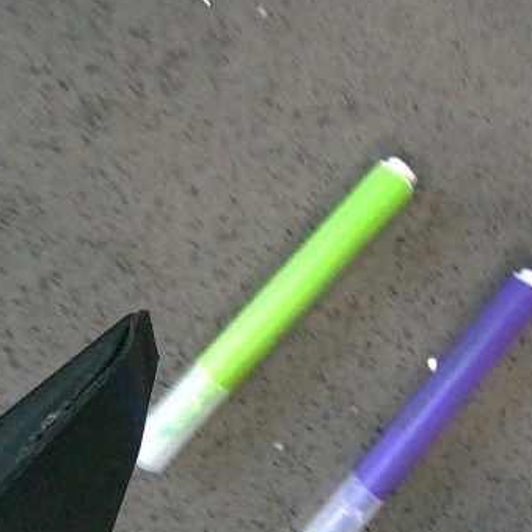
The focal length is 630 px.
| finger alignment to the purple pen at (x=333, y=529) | 0.5 inches left, 5.3 inches down. |
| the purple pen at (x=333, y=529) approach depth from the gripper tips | 2.0 inches. |
